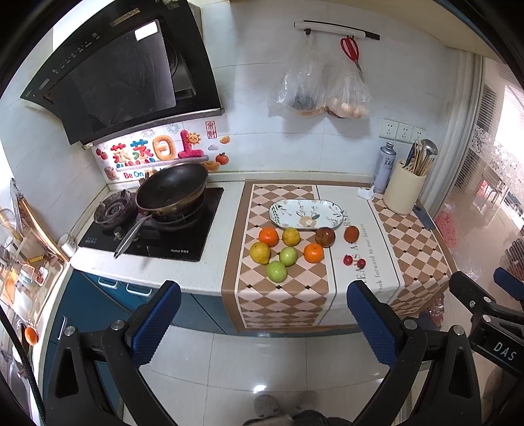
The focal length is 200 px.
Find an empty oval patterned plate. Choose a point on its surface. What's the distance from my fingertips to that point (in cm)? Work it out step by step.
Where the fingertips would meet: at (263, 274), depth ≈ 13.1 cm
Empty oval patterned plate: at (306, 215), depth ≈ 73.5 cm
Ahead = object depth − fingertip depth = 73.5 − 13.1 = 60.4 cm
Right of the fingertips ≈ 15.9 cm
Down from the fingertips ≈ -6.3 cm
Total distance = √(ahead² + right² + down²) = √(60.4² + 15.9² + (-6.3)²) = 62.8 cm
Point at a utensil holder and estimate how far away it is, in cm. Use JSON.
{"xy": [404, 193], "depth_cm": 66.0}
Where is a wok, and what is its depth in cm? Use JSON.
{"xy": [172, 188], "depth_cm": 78.5}
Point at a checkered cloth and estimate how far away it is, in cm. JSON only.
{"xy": [285, 295], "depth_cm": 53.0}
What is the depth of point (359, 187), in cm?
85.8
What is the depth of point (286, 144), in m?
0.802
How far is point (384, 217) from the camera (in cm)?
71.9
